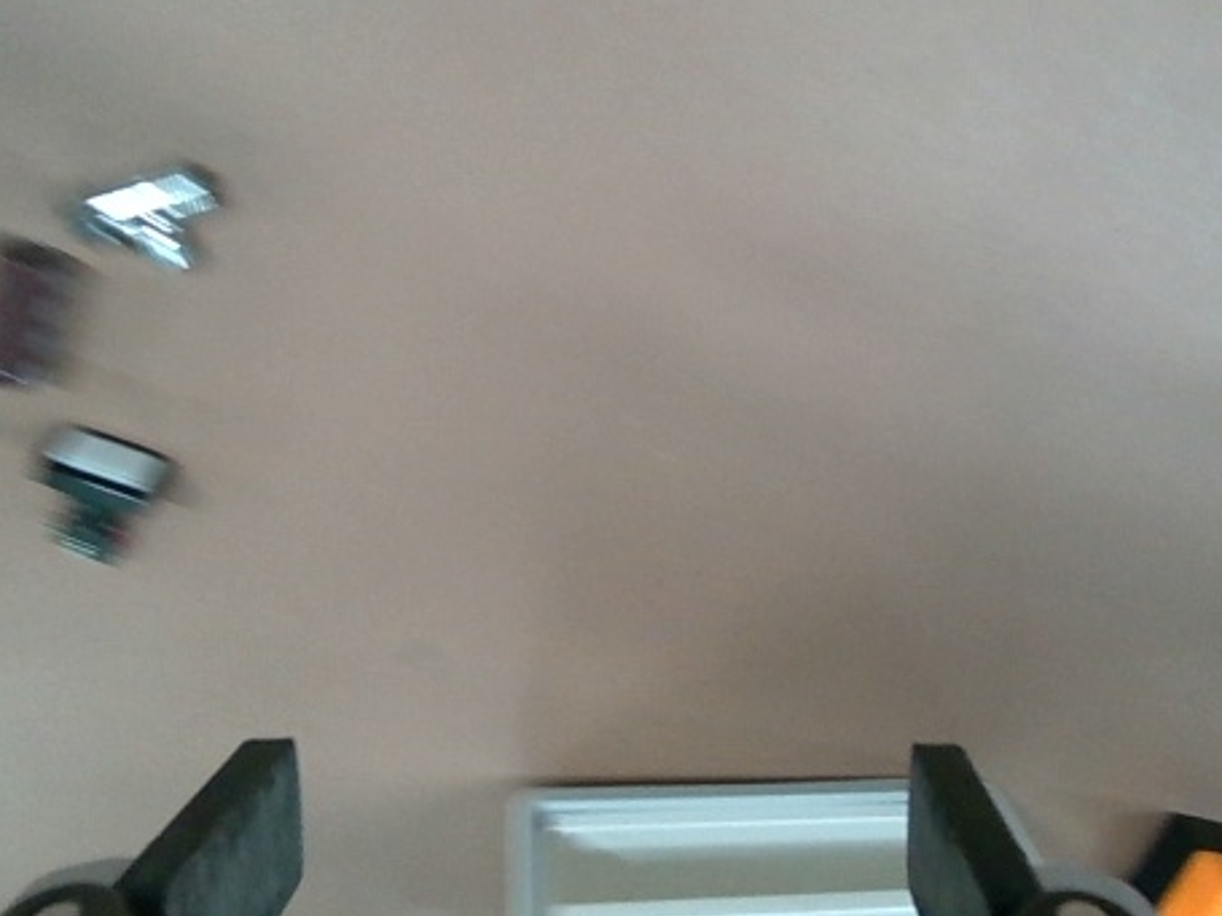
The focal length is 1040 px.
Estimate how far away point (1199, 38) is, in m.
0.472
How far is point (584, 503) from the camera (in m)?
0.537
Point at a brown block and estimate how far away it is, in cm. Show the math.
Location: (28, 307)
Edges: (12, 389), (42, 241)
Size in pixels = √((42 - 12)² + (389 - 241)²) = 151 px
Real size ≈ 6.7 cm
Distance = focal length · real size / size in pixels = 1040 · 6.7 / 151 = 46.1 cm
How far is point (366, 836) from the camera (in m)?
0.607
